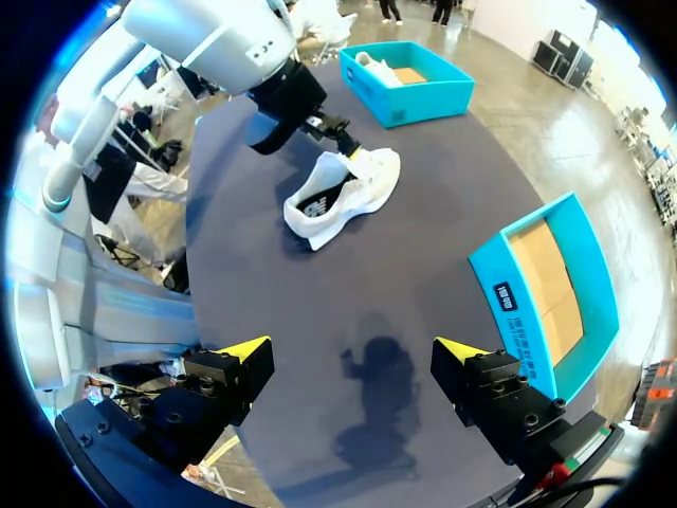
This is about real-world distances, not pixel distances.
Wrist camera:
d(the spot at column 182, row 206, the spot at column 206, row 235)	162 cm
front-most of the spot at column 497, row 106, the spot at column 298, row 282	the spot at column 298, row 282
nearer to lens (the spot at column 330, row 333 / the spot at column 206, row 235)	the spot at column 330, row 333
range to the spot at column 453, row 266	43 cm
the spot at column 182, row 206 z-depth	154 cm
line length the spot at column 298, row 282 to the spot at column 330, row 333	12 cm
